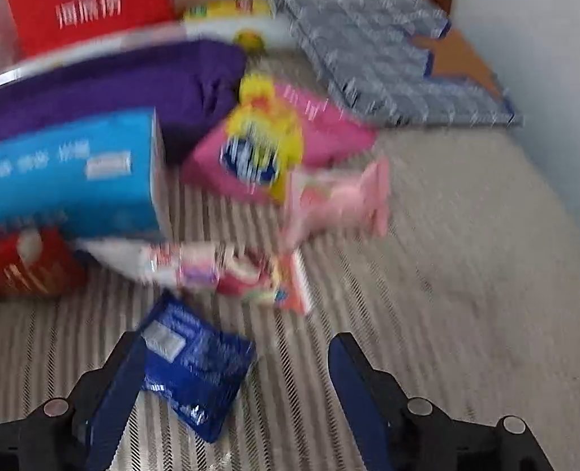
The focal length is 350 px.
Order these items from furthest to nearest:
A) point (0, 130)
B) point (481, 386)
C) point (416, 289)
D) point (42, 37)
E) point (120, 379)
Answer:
1. point (42, 37)
2. point (0, 130)
3. point (416, 289)
4. point (481, 386)
5. point (120, 379)

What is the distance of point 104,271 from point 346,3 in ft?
1.565

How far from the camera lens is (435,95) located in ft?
1.072

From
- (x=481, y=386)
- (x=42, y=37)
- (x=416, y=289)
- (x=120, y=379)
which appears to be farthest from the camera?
(x=42, y=37)

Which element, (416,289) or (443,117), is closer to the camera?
(416,289)

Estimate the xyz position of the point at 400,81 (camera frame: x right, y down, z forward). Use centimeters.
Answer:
(12.0, -16.0, 32.9)

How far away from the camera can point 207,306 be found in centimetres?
18.1

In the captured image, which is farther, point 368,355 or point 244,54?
point 244,54

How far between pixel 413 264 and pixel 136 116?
20.0cm

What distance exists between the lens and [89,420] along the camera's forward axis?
57mm

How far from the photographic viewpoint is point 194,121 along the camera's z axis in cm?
23.5

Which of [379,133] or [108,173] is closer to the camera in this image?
[108,173]

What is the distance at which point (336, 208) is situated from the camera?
195 mm

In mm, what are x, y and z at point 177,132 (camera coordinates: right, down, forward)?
(-78, -75, 233)

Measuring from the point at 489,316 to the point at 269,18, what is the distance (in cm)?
41.8

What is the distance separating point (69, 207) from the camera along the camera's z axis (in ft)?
0.497

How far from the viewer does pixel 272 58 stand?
41.1 centimetres

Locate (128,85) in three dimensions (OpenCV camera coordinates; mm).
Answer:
(-174, -171, 333)

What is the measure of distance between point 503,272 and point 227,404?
0.203 metres

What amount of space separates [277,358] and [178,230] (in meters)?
0.103

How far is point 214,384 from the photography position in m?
0.142

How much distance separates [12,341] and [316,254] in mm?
194

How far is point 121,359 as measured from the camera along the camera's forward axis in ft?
0.266
